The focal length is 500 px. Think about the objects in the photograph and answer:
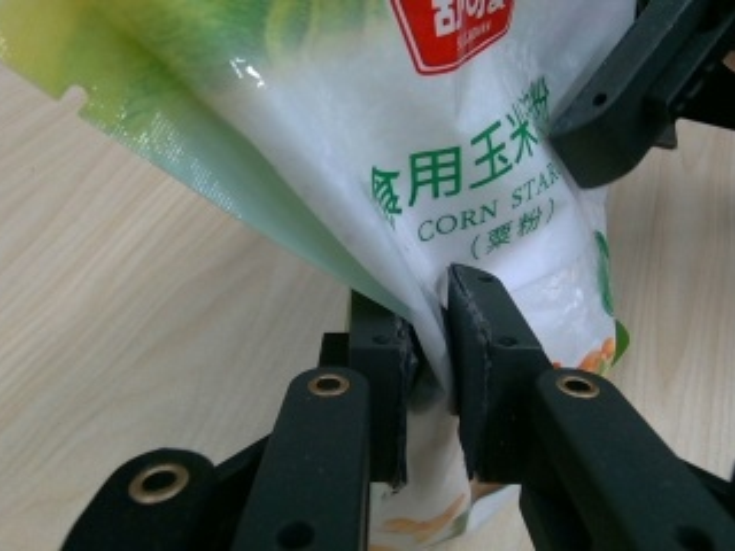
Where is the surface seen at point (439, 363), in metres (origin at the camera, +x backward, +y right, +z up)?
(-0.090, 0.013, -0.016)

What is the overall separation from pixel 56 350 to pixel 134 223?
2.76 inches

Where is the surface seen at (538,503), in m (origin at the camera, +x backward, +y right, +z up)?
(-0.073, 0.025, -0.034)

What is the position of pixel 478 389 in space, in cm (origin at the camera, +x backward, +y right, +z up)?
(-7.8, 1.8, -1.8)

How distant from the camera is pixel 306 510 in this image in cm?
5.0

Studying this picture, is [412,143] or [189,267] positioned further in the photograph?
[189,267]

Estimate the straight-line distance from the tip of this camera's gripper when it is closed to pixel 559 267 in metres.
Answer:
0.033

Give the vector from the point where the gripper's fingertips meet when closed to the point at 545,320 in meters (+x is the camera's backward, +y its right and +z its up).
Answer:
(-0.005, 0.029, -0.004)

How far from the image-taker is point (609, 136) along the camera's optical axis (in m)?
0.111

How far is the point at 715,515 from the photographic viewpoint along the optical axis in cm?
4.8

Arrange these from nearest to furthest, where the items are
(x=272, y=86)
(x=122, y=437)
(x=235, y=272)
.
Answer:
(x=272, y=86) → (x=122, y=437) → (x=235, y=272)

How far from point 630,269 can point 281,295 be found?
0.157m

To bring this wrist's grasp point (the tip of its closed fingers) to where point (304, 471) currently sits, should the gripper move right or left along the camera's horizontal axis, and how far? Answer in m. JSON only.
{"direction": "left", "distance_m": 0.020}

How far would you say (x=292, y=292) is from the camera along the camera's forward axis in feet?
0.703

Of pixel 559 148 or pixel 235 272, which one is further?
pixel 235 272

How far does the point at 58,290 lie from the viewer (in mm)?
214

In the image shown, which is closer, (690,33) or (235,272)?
(690,33)

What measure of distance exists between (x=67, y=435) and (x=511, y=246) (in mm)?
165

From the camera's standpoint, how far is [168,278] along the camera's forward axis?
21.9 cm

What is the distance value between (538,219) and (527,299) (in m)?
0.020

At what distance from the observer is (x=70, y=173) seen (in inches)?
10.36

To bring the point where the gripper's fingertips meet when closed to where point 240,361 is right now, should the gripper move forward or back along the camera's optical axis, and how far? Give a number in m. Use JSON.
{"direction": "forward", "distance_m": 0.081}

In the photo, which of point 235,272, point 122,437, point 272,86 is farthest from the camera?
point 235,272

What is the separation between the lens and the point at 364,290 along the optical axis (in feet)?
0.277

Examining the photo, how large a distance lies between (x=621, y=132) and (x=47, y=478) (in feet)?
0.655

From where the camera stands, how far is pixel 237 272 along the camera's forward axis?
221 mm

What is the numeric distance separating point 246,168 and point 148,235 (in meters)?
0.187
